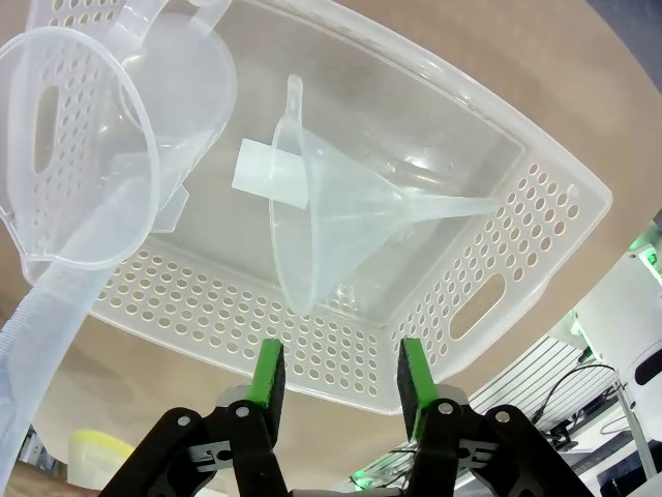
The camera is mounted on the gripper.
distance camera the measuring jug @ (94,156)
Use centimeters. The measuring jug @ (94,156) sits about 21.8 centimeters away.
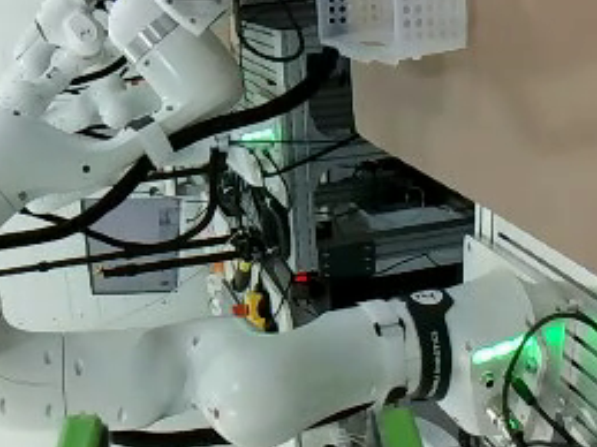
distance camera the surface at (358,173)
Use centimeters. The surface at (358,173) sits about 224.7 centimeters away.
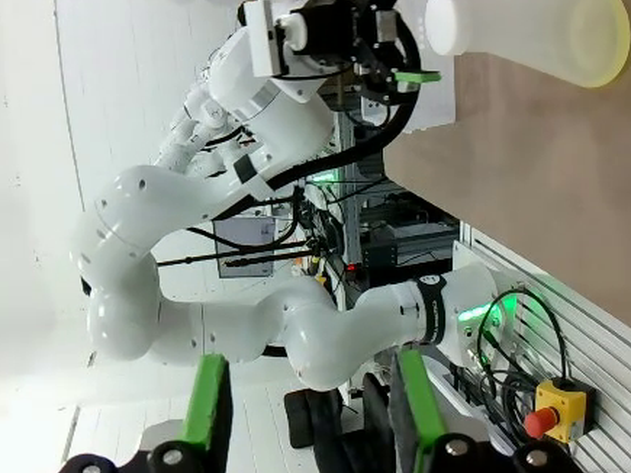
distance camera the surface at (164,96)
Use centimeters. The surface at (164,96) sits about 407.2 centimeters away.
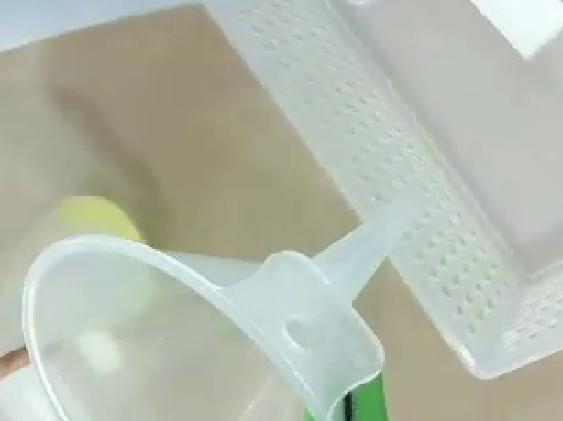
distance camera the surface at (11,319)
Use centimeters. The surface at (11,319) sits about 77.5 centimeters away.
